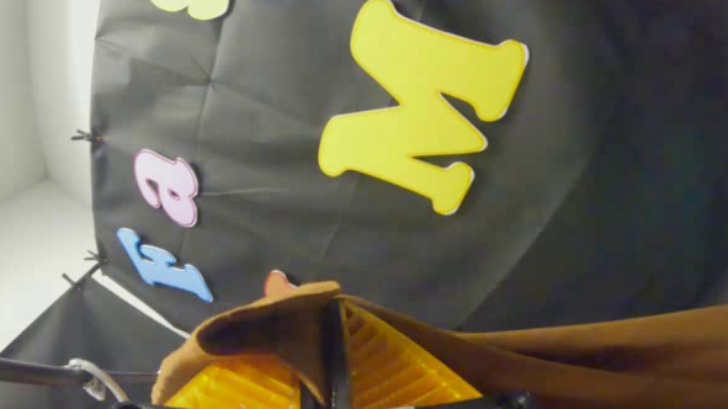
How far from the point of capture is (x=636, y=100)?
51.7 cm

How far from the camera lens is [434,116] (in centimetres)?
62.3

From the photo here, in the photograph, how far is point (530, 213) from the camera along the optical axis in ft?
2.192

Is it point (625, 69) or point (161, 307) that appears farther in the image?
point (161, 307)

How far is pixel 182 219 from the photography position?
886mm

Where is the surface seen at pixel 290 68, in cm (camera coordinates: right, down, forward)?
(-12.5, -26.6, 64.0)

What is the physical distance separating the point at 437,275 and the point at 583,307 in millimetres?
343

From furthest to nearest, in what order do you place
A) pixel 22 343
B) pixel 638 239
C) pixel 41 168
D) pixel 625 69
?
pixel 41 168
pixel 22 343
pixel 638 239
pixel 625 69

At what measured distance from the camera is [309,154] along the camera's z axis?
2.344 ft

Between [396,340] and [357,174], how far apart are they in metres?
0.603

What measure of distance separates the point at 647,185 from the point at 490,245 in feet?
1.068

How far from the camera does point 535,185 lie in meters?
0.641

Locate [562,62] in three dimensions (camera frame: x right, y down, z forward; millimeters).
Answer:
(315, -232, 523)

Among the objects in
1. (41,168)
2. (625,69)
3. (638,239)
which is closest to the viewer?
(625,69)

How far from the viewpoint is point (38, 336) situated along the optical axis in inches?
33.07

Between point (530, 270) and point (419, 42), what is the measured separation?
51.8 centimetres

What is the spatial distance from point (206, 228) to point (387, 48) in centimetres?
60.9

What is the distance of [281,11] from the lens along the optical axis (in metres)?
0.589

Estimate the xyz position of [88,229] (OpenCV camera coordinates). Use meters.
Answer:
(-1.301, 0.192, 1.573)

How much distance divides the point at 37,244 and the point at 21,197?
0.416 meters

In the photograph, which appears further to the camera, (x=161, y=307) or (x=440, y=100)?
(x=161, y=307)

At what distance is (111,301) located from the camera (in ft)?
3.422
